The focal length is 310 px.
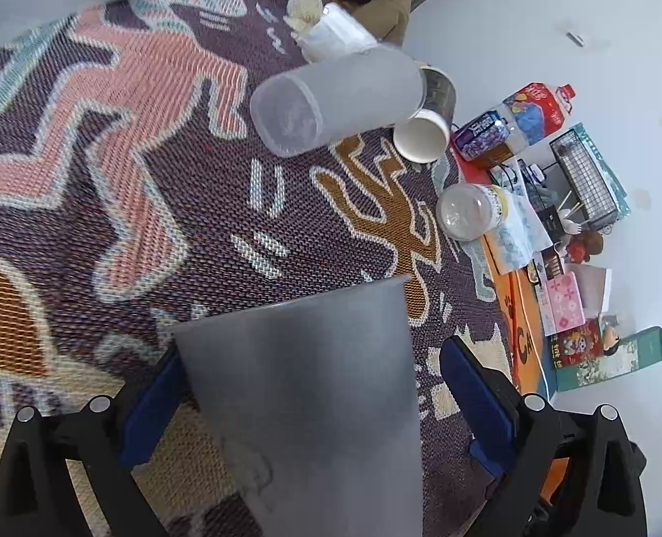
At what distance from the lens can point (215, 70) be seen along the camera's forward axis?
18.3 centimetres

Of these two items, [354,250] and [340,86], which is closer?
[340,86]

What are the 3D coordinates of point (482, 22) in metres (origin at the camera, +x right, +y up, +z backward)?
(0.729, 1.127, -0.939)

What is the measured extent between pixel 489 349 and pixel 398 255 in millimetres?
184

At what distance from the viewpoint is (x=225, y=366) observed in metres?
0.085

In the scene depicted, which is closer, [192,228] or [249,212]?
[192,228]

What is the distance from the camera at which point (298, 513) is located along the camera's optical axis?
0.283 feet

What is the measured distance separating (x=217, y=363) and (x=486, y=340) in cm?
32.4

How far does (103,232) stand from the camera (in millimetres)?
107

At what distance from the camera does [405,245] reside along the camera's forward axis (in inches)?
10.35

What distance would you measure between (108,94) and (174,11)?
0.137m

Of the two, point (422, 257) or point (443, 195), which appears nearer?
point (422, 257)

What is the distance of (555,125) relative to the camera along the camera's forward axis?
450mm

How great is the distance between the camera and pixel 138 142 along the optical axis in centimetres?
13.0

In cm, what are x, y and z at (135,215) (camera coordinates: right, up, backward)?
(-9.1, 2.4, -12.0)

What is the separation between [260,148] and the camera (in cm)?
18.8

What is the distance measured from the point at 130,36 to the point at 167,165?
12.8cm

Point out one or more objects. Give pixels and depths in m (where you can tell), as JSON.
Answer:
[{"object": "paper cup", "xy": [421, 137], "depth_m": 0.303}, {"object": "frosted cup", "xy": [312, 413], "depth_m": 0.086}, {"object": "clear bottle", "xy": [469, 210]}, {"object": "patterned tablecloth", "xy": [118, 145], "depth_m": 0.121}]
